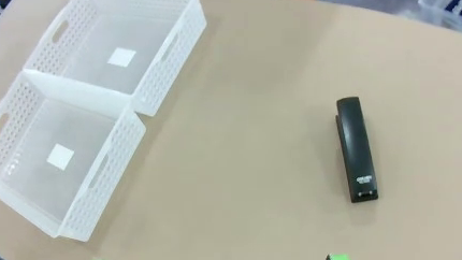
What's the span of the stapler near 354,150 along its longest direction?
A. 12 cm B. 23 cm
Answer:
A
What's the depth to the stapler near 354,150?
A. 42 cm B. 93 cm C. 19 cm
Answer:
A
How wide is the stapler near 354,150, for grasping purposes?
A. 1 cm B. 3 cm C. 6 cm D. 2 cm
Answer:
B
